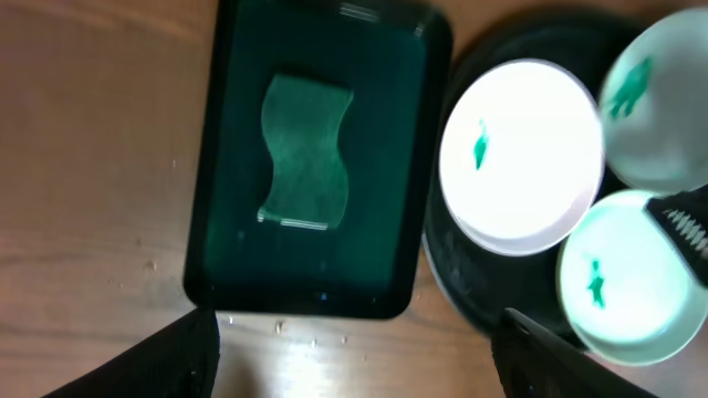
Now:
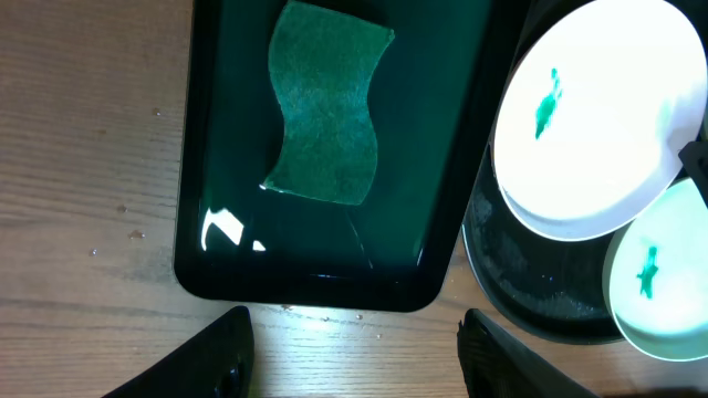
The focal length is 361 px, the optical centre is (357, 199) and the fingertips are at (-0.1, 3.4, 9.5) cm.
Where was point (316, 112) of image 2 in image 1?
[298, 155]
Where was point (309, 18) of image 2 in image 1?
[291, 86]
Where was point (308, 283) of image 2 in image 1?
[296, 300]
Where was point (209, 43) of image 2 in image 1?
[217, 108]
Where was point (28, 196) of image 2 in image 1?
[61, 233]
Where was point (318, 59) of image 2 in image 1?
[298, 115]
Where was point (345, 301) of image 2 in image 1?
[327, 310]
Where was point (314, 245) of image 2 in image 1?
[301, 266]
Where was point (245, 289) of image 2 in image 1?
[242, 302]
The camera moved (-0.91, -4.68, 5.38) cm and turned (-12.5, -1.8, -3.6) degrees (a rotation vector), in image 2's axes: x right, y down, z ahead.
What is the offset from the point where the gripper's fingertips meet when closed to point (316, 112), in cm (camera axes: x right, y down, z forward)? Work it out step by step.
In image 1: (298, 155)
Lens distortion: small
Corrected for the turn = (298, 155) rotated by (12.5, 1.8, 3.6) degrees = (312, 68)
Shift in y = 68 - 112 = -44 px
Pixels from centre = 68 - 199 = -131 px
Depth = (focal length · move down - pixels from centre · move ahead) / shift = (361 · (-4.68) - (-131) · 5.38) / (-44) = (-1689.48 - (-704.78)) / (-44) = -984.7 / (-44) = 22.4 cm
Right of the camera = (x - centre x) · depth / focal length = (316 - 357) · 22.4 / 361 = -2.5 cm
Down from the camera = (y - centre y) · depth / focal length = (112 - 199) · 22.4 / 361 = -5.4 cm
From the fingertips = (right, down, depth) - fingertips = (-2.5, -5.4, 22.4) - (-0.1, 3.4, 9.5) = (-2.4, -8.8, 12.9) cm
Would the fingertips close on that exact spot? no
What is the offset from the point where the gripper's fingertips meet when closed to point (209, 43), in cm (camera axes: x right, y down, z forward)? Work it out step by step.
In image 1: (217, 108)
Lens distortion: small
Corrected for the turn = (217, 108) rotated by (12.5, 1.8, 3.6) degrees = (227, 10)
Shift in y = 10 - 43 = -33 px
Pixels from centre = 10 - 199 = -189 px
Depth = (focal length · move down - pixels from centre · move ahead) / shift = (361 · (-4.68) - (-189) · 5.38) / (-33) = (-1689.48 - (-1016.82)) / (-33) = -672.66 / (-33) = 20.4 cm
Right of the camera ≈ -8.4 cm
Down from the camera ≈ -8.9 cm
From the fingertips = (right, down, depth) - fingertips = (-8.4, -8.9, 20.4) - (-0.1, 3.4, 9.5) = (-8.3, -12.3, 10.9) cm
Would the fingertips close on that exact spot? no
